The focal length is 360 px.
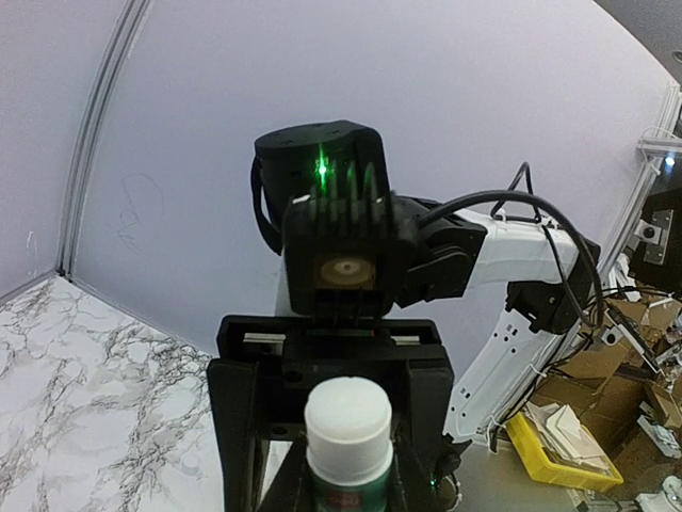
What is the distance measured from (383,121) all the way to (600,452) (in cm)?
94.6

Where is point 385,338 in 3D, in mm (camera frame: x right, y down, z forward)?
(17, 33, 157)

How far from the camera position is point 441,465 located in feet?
1.380

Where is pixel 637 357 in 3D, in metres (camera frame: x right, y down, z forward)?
(2.185, 0.711, 2.042)

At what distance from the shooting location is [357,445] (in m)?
0.062

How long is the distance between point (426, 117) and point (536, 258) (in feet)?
1.107

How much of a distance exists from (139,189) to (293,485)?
669mm

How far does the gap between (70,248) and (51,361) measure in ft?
1.014

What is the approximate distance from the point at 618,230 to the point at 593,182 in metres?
0.120

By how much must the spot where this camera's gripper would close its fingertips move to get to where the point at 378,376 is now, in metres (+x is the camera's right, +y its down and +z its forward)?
(0.012, -0.006, 0.054)

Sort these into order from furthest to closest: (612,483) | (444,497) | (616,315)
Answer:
(612,483) > (616,315) > (444,497)

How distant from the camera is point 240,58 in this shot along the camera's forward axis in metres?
0.517

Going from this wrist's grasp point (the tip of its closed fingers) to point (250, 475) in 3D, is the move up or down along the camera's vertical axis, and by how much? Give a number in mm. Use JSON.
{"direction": "down", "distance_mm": 21}

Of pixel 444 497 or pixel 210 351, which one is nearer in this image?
pixel 444 497

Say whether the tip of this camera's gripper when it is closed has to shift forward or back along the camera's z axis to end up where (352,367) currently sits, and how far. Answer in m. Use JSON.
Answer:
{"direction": "forward", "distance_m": 0.051}

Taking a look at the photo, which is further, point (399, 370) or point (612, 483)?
point (612, 483)

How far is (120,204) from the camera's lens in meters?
0.596

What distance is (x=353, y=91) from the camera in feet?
1.749

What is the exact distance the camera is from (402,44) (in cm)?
50.6

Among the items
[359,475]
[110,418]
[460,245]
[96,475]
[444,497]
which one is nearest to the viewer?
[359,475]

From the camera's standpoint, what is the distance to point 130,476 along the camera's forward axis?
32.7 cm

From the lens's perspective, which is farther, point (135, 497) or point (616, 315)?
point (616, 315)

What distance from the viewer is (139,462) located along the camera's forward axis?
35.0 cm

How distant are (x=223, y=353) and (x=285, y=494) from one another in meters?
0.096

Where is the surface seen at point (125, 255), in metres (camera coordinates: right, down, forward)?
(-0.445, -0.016, 0.626)

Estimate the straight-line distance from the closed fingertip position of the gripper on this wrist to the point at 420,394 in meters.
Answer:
0.049

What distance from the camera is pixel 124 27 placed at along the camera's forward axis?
0.470 metres
